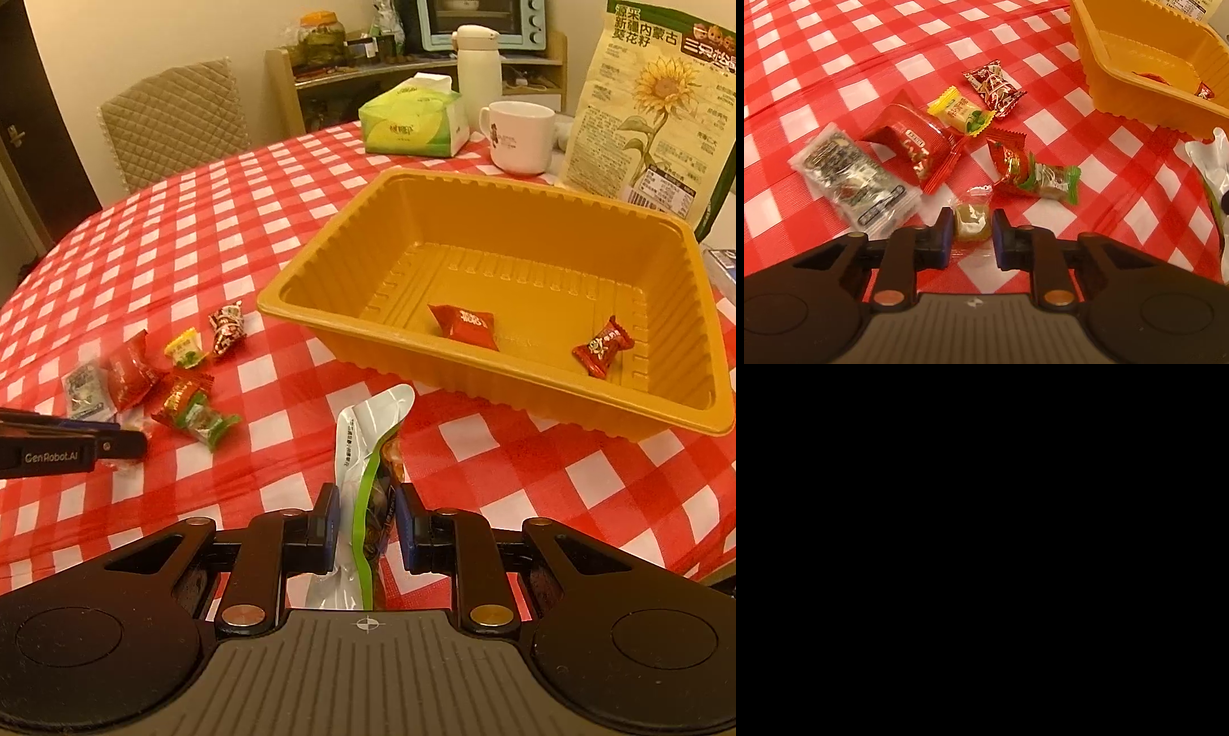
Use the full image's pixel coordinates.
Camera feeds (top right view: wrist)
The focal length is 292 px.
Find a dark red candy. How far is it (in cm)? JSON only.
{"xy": [994, 87], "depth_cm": 23.6}
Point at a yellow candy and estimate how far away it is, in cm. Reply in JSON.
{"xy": [961, 110], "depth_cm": 22.0}
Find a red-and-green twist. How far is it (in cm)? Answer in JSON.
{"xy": [1033, 169], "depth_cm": 19.4}
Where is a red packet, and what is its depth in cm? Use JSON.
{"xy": [916, 142], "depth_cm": 18.0}
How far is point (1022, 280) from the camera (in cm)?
16.5
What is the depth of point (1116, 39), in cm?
34.8
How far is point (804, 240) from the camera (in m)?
0.158
